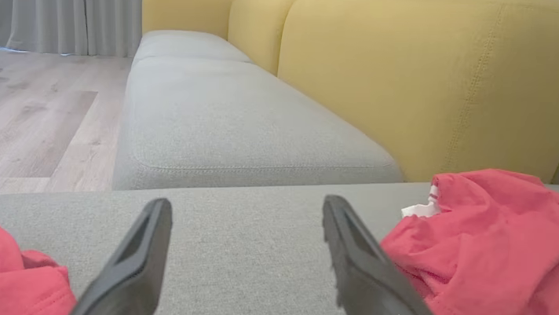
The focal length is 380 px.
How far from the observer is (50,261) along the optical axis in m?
0.28

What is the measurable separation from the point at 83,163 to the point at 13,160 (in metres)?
0.24

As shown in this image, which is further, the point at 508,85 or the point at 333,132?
the point at 333,132

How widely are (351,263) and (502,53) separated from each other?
743 millimetres

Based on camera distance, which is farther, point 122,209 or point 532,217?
point 122,209

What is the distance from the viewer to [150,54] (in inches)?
64.87

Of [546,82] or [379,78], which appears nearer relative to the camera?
[546,82]

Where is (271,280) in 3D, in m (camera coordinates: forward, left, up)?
(0.323, 0.007, -0.105)

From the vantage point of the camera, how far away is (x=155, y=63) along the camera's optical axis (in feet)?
4.48

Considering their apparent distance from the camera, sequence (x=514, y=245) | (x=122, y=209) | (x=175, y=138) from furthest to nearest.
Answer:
1. (x=175, y=138)
2. (x=122, y=209)
3. (x=514, y=245)

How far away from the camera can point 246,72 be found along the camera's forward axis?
1.31m

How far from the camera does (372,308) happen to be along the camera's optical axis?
7.7 cm

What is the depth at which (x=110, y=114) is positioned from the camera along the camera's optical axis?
187.4 cm

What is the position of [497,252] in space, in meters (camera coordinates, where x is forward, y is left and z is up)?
(0.299, -0.164, -0.072)

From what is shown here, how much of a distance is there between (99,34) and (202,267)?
357.0 centimetres

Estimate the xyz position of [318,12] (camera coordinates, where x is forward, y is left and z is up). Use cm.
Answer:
(132.7, -12.7, 48.5)

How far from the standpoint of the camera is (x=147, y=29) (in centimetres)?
268.6

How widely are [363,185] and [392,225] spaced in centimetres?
12.1

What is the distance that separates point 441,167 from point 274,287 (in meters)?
0.57

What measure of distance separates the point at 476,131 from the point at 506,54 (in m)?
0.14

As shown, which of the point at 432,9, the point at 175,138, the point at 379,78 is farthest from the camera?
the point at 379,78

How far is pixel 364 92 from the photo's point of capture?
39.76 inches

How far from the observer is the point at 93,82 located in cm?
245.6
